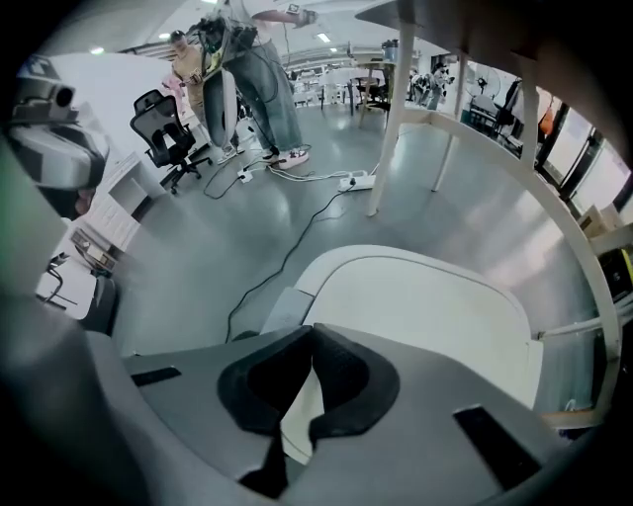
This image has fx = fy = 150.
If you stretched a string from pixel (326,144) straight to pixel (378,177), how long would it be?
about 101.6 centimeters
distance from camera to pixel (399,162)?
about 90.6 centimeters
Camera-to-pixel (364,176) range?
about 79.0 centimeters
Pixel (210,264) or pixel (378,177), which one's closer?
pixel (378,177)
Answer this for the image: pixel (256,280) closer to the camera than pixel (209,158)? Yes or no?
yes
